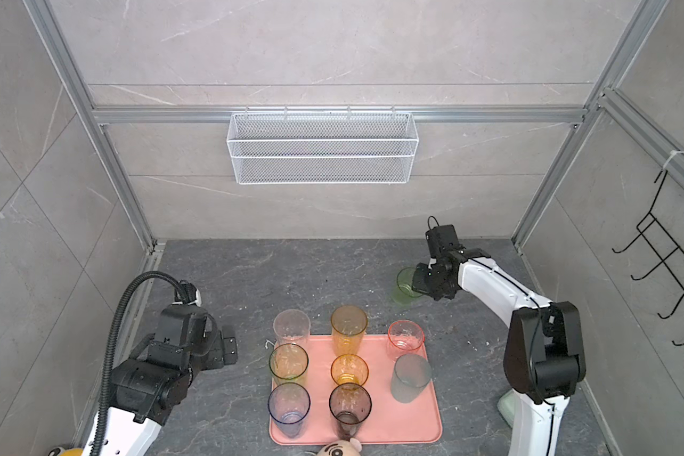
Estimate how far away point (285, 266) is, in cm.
117.3
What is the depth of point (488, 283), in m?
0.66
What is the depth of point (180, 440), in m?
0.85
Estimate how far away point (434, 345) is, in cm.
100.0
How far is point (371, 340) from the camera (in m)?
1.00
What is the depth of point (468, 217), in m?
1.22
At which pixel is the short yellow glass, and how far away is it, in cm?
(347, 367), 91.0 cm
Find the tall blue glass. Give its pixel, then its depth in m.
(290, 410), 0.855 m
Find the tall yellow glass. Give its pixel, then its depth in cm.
(348, 333), 85.4 cm
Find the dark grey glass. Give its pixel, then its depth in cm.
(349, 410), 87.0 cm
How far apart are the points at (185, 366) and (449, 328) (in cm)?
72.7
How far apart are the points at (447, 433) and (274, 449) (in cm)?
38.2
